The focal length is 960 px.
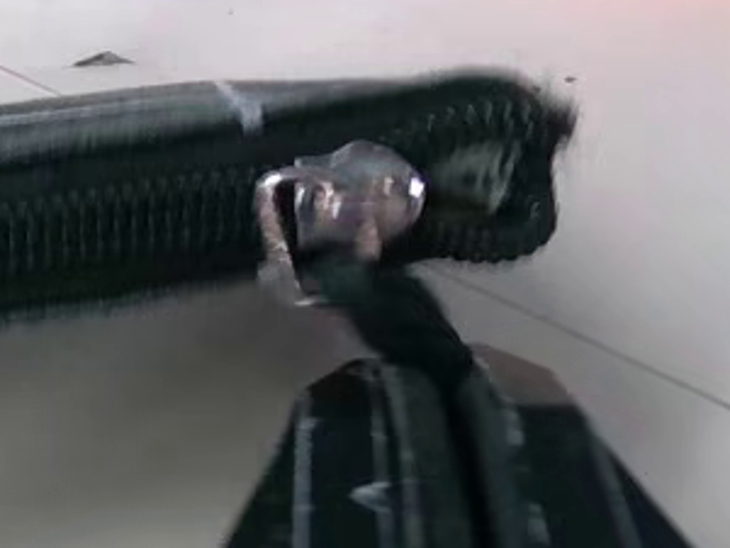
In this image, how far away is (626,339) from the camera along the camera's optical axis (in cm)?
16.4

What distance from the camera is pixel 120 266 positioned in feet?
0.277

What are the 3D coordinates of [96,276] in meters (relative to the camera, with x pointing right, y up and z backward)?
(-0.024, 0.000, -0.085)

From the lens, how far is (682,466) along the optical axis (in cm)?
14.7

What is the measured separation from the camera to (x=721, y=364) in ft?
0.524

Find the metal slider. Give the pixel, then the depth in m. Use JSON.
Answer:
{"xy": [334, 213], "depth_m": 0.085}

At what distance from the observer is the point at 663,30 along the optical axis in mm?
237

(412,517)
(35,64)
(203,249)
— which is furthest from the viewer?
(35,64)

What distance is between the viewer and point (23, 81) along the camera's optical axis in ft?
0.767

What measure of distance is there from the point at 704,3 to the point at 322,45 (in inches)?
3.83

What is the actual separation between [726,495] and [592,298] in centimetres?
4.2

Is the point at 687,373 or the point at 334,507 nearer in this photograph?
the point at 334,507

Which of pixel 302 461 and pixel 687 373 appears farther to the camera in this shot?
pixel 687 373

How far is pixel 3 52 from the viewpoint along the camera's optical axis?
244 mm

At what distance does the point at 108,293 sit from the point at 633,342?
10.3 centimetres

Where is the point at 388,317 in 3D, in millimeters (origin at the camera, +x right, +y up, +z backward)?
(2, -4, -86)

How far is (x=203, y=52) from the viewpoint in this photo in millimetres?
239
